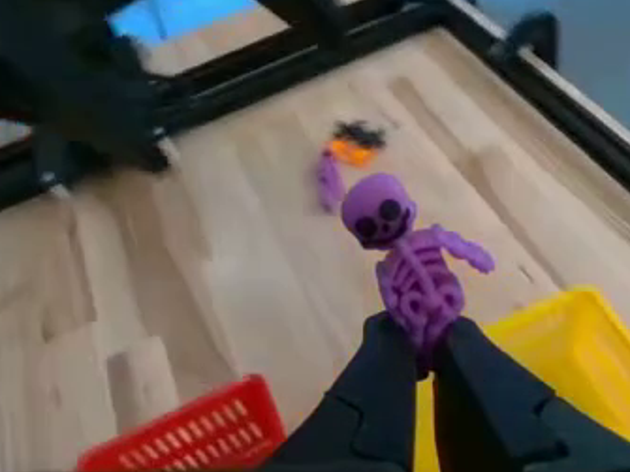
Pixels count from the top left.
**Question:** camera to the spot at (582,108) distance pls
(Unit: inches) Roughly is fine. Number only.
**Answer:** 19

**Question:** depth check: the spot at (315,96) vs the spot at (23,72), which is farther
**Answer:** spot at (315,96)

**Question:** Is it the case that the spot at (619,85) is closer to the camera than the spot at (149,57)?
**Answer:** No

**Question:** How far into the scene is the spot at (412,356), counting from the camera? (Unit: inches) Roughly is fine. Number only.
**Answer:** 3

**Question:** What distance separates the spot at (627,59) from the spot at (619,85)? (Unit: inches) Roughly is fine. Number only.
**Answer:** 5

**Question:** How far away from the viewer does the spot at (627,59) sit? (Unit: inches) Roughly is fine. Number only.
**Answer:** 72

